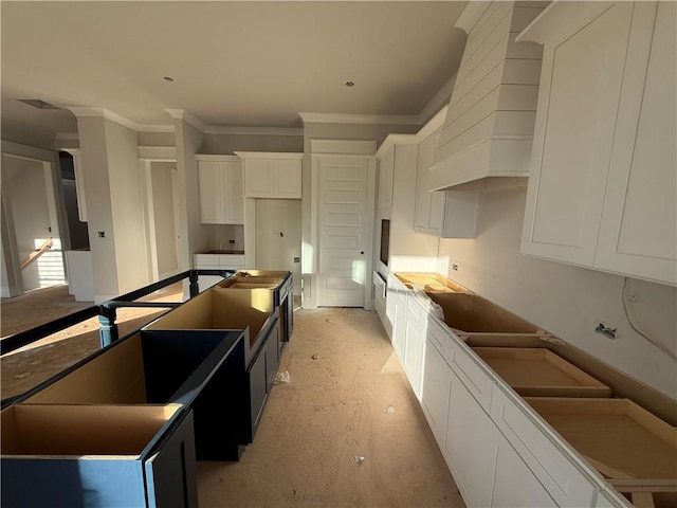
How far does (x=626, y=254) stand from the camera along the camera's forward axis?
852 millimetres

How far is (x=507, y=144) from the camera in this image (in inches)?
53.1

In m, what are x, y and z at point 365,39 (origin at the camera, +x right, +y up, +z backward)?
(0.23, 1.82, -2.26)

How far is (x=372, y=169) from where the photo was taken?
12.9 feet

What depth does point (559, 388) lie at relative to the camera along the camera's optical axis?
1175 mm

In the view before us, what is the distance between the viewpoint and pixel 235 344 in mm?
1443

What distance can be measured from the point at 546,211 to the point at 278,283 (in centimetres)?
239

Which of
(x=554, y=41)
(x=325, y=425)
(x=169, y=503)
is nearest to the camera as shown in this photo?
(x=169, y=503)

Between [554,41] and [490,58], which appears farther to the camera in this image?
[490,58]

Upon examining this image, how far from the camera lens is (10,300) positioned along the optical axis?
4.52 meters

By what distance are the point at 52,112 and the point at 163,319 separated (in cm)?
479

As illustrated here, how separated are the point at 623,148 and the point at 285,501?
7.09ft

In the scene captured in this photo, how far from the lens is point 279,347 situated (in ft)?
8.56

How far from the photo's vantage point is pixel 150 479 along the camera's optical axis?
29.2 inches

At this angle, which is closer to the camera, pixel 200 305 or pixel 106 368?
pixel 106 368

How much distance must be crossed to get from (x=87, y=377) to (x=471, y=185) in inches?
98.4

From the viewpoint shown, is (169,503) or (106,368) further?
(106,368)

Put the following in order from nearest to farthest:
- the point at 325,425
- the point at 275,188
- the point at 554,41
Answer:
the point at 554,41, the point at 325,425, the point at 275,188

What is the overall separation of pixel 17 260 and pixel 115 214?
231 cm

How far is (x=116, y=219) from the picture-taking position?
14.0 ft

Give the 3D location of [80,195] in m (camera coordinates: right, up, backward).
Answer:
(-4.43, 1.01, -4.57)

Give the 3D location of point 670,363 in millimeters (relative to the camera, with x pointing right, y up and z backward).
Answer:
(1296, -428, -1038)

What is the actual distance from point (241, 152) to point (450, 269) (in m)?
3.45
